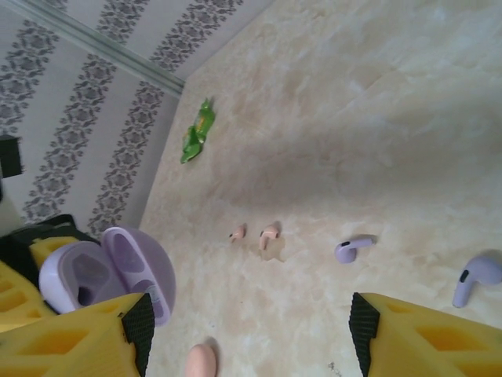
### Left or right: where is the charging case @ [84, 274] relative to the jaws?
left

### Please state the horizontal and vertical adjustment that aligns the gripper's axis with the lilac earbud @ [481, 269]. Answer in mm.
125 millimetres right and 37 millimetres down

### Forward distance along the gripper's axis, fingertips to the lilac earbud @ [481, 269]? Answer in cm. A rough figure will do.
6 centimetres

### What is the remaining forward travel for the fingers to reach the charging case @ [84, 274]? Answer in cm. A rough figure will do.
3 centimetres

